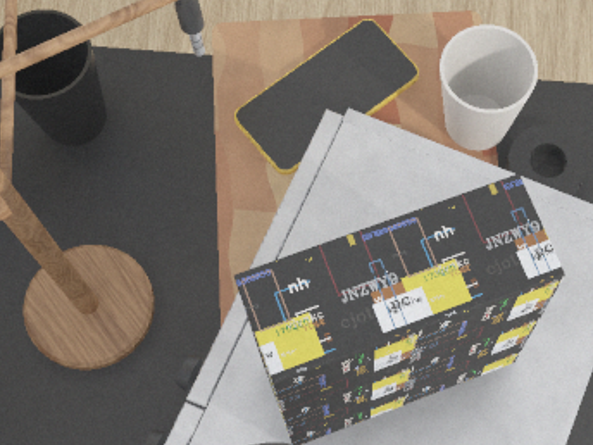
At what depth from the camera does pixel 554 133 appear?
971 millimetres

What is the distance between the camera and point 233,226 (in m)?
0.975

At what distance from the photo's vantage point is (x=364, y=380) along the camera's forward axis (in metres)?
0.634

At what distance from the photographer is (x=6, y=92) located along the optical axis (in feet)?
2.419

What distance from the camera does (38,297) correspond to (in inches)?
37.32

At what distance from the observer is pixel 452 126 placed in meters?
0.963

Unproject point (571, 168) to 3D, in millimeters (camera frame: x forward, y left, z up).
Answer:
(960, -235, 47)

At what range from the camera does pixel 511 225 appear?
1.920 ft

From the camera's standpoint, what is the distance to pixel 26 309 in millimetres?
945

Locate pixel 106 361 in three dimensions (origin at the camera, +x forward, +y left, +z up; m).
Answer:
(0.928, 0.150, -0.111)

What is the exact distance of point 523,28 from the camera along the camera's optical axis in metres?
2.036
